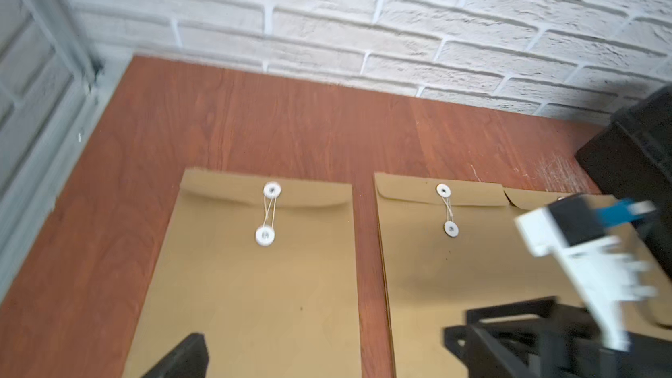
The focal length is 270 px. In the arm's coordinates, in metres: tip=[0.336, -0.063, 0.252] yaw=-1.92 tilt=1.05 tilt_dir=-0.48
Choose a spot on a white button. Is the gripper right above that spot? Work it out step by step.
White button: pixel (265, 234)
Spot straight below the gripper: (289, 362)
Error right in the image ~ -0.044 m
Error up in the image ~ 0.134 m
Image right, in the arm's axes = (cos(yaw), sin(yaw)) = (cos(-1.92), sin(-1.92)) = (-0.342, -0.940)
Image up, in the arm's axes = (-sin(yaw), cos(yaw)) = (0.940, -0.342)
Move = error right * image right + error up * image up = -0.044 * (-0.342, -0.940) + 0.134 * (0.940, -0.342) = (0.141, -0.004) m
Target = tip + move = (0.336, -0.063) + (0.141, -0.004) = (0.477, -0.067) m
Distance to move = sqrt(0.141**2 + (-0.004)**2) = 0.141 m
Lined up (within 0.02 m)? 0.141 >= 0.02, so no
